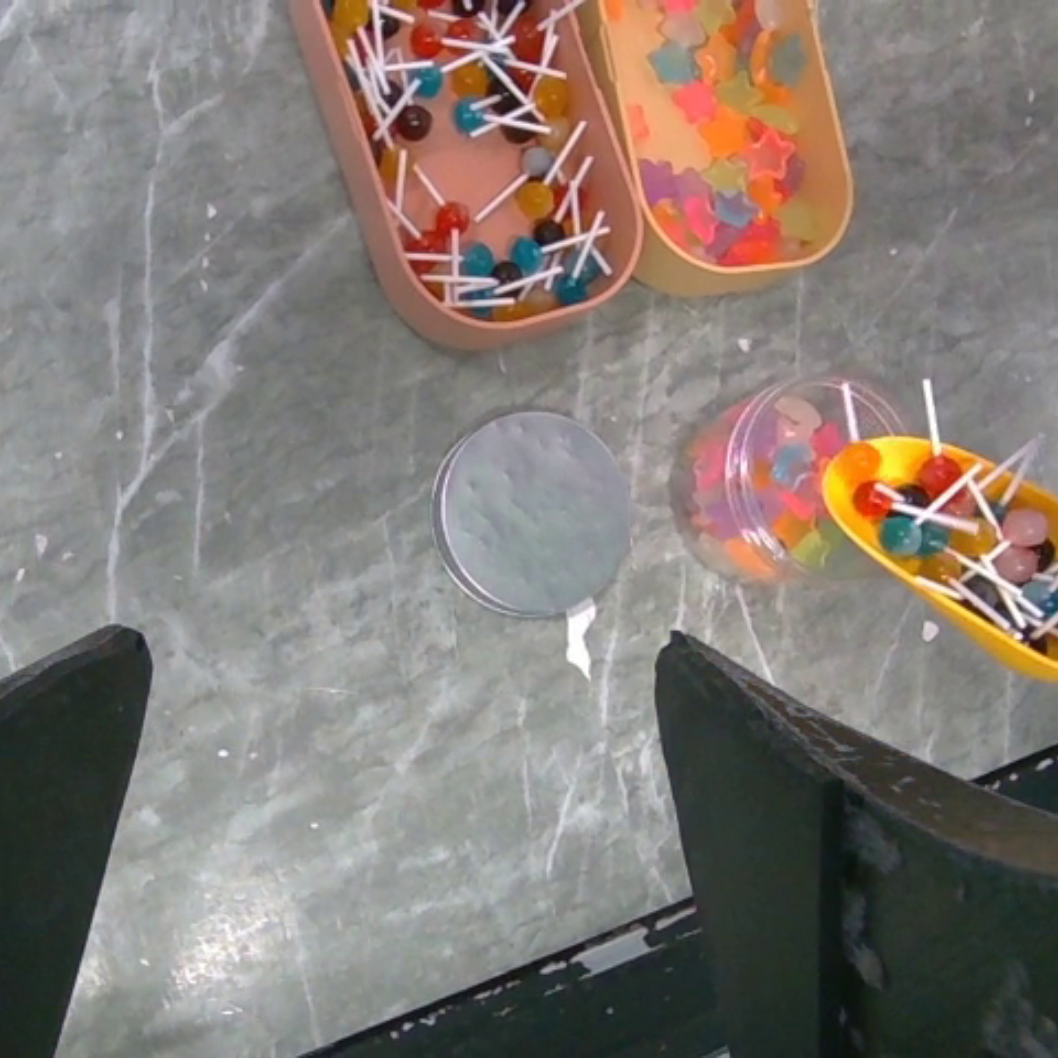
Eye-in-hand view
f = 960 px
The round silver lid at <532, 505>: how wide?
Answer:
8.3 centimeters
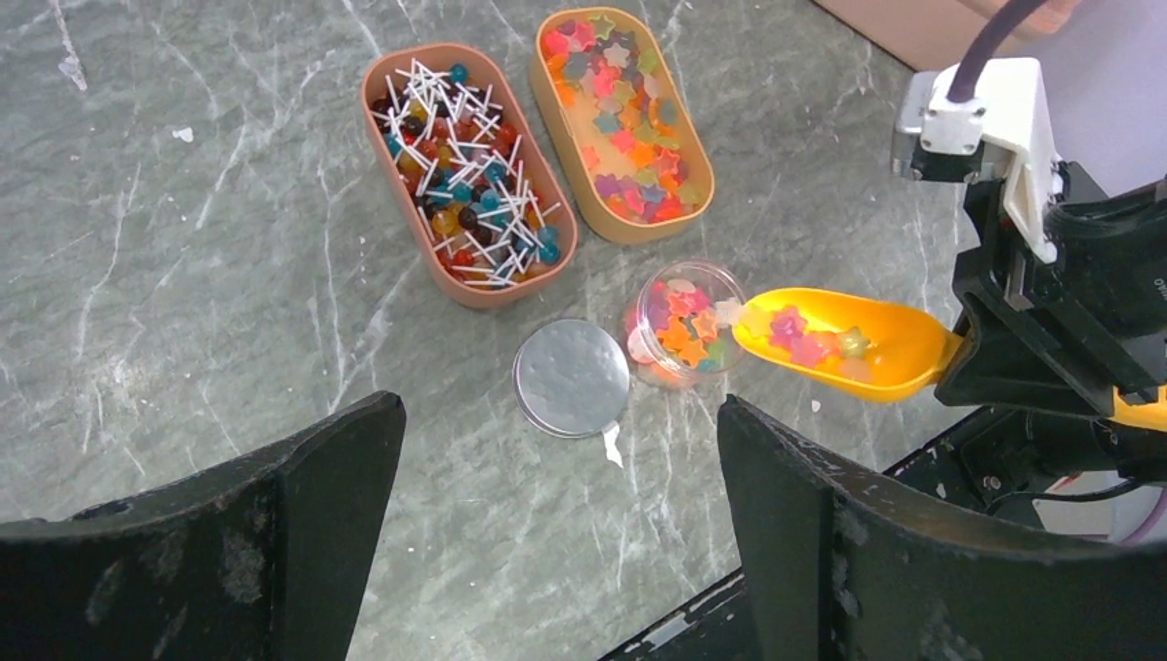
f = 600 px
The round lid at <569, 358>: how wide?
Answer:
8.5 centimeters
